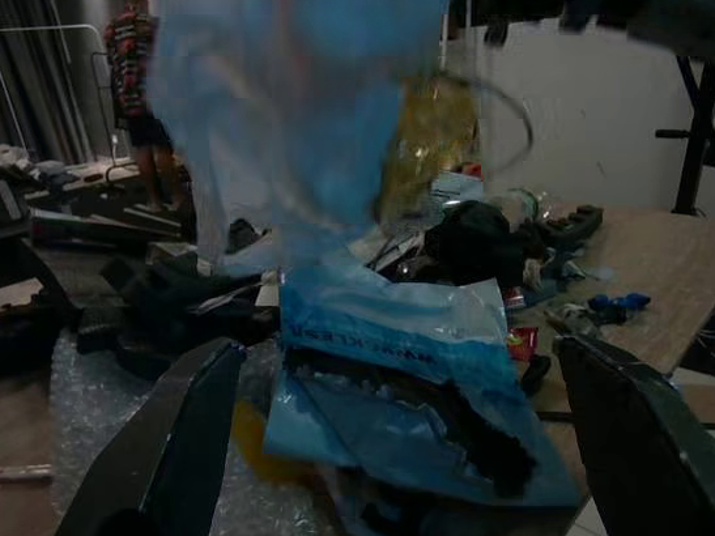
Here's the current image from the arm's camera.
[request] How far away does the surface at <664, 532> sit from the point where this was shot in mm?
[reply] 70 millimeters
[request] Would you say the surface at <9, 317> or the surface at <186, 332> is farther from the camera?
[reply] the surface at <9, 317>
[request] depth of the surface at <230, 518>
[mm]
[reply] 253 millimeters
